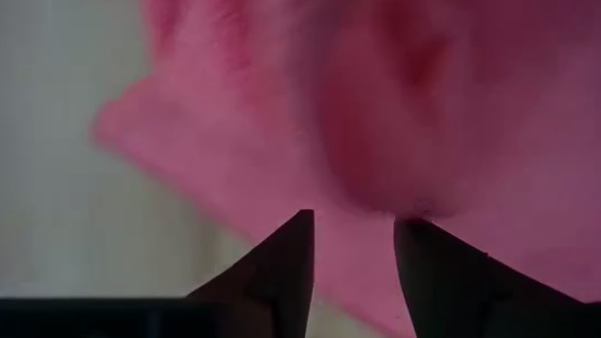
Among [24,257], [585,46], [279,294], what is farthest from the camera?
[24,257]

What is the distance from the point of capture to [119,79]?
16.8cm

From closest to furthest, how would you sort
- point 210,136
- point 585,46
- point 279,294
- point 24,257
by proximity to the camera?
point 279,294
point 585,46
point 210,136
point 24,257

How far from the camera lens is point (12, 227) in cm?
19.7

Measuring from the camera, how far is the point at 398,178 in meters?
0.143

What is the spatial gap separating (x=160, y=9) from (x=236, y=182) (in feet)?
0.257

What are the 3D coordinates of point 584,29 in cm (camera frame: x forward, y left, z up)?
(12.1, -10.0, 4.9)

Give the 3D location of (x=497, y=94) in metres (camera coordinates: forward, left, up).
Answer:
(0.132, -0.074, 0.028)

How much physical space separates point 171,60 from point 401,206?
0.114 m

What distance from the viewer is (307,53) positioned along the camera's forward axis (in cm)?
14.0

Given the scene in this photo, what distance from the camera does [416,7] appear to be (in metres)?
0.131

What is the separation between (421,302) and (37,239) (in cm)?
19.6

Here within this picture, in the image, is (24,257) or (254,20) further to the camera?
(24,257)

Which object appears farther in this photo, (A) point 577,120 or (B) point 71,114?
(B) point 71,114

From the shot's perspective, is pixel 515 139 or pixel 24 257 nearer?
pixel 515 139

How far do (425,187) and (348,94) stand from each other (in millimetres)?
48

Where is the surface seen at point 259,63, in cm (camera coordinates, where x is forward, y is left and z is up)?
(14.6, 1.6, 4.2)

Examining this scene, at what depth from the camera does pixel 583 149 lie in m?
0.127

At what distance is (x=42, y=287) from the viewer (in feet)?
0.655

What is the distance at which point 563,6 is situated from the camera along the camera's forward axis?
121 millimetres

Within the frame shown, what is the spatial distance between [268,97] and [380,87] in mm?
45

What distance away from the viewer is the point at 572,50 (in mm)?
123
